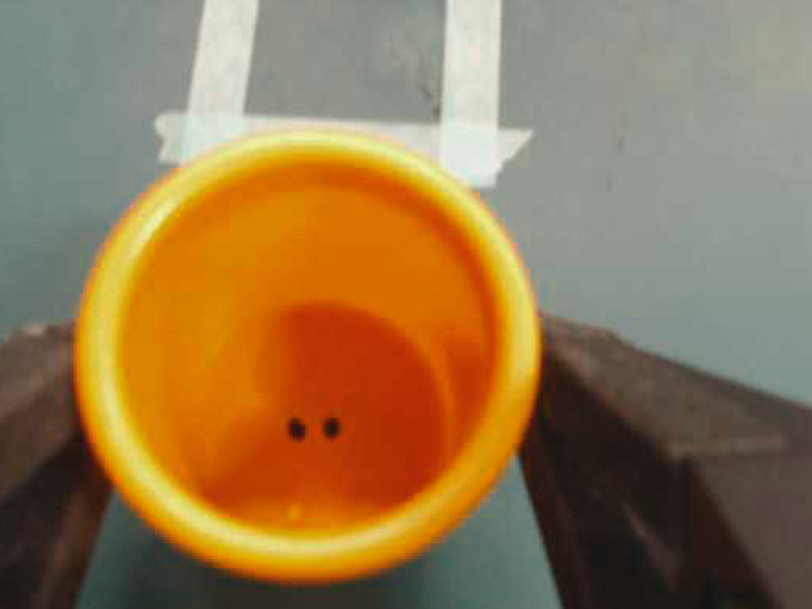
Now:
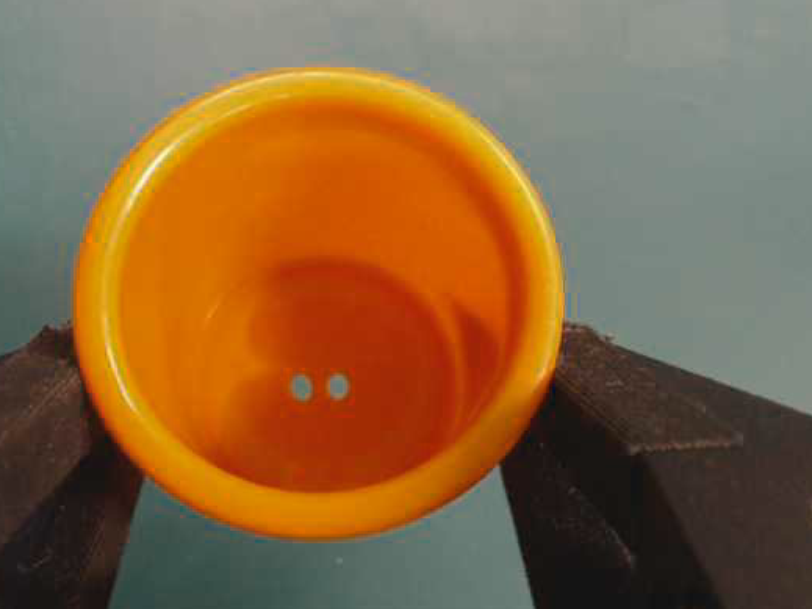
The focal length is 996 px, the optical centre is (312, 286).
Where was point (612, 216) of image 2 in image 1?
out of view
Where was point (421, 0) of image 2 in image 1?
out of view
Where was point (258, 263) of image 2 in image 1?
moved
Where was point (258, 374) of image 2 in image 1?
moved
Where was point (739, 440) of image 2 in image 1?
on the gripper
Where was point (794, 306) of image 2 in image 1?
out of view
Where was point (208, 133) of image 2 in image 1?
moved
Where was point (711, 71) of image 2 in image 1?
out of view
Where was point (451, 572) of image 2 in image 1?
out of view
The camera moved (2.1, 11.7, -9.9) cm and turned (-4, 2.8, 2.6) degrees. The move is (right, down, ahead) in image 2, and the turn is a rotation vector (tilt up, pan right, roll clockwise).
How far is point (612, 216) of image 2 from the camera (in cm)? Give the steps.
In image 1: out of view, so can't triangulate
Depth by eye ≈ 22.1 cm
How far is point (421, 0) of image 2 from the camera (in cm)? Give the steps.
In image 1: out of view, so can't triangulate
Depth by eye ≈ 23.6 cm
